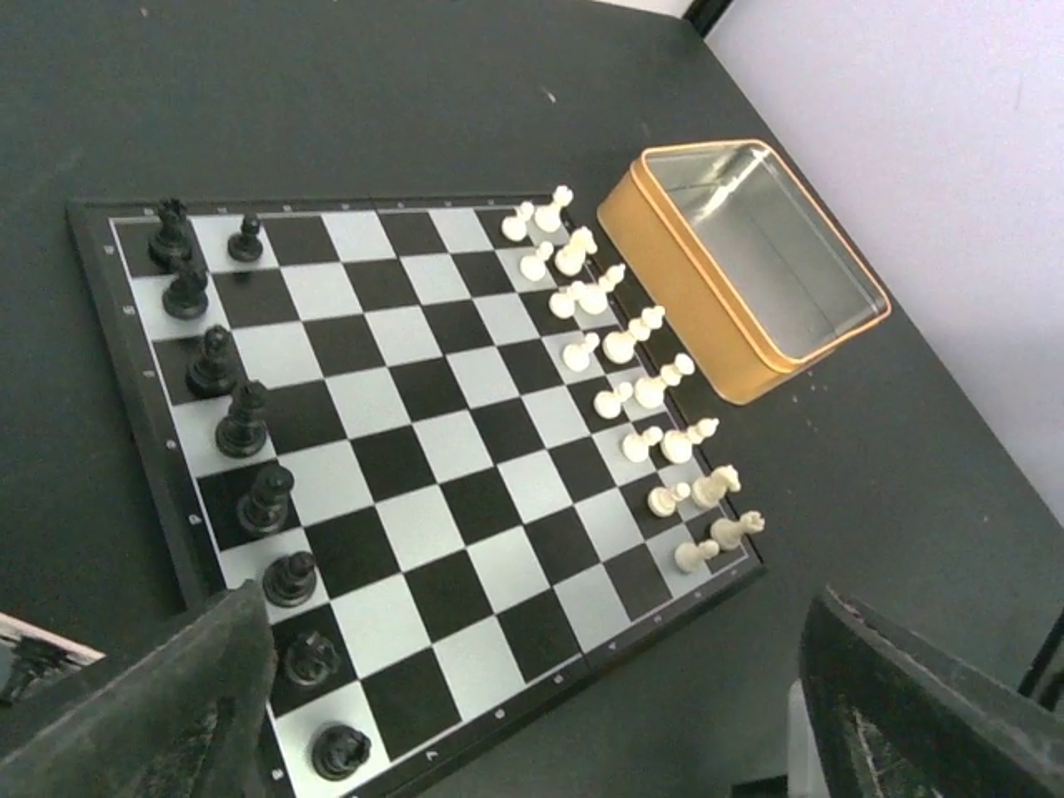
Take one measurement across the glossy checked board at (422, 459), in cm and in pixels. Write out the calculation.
Actual size ≈ 27.3 cm
Edge pixels: (314, 201), (531, 719)
Size in the image = √((531 - 314)² + (719 - 201)²) = 562 px
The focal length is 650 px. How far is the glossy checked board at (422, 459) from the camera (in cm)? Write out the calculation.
Distance = focal length · actual size / size in the image = 650 · 27.3 / 562 = 31.6 cm
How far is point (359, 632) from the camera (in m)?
0.252
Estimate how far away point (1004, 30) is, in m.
0.593
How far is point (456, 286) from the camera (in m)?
0.360
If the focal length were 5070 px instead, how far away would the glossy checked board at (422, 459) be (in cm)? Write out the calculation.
Distance = focal length · actual size / size in the image = 5070 · 27.3 / 562 = 246.3 cm
